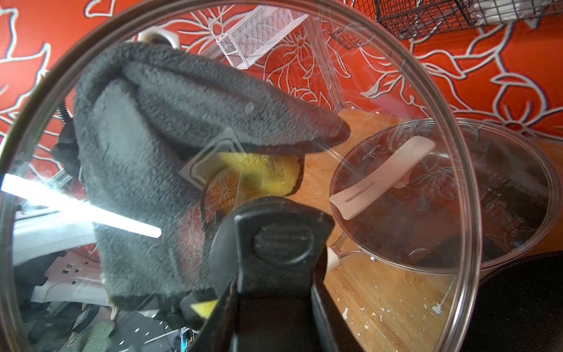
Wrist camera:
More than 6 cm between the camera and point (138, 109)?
Yes.

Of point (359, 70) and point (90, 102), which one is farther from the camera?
Probably point (359, 70).

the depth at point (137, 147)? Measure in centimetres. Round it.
It's 10 cm away.

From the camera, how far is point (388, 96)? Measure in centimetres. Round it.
Close to 64 cm.

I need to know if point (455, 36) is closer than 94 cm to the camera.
Yes.

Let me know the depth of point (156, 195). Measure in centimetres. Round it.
I'd say 10 cm.

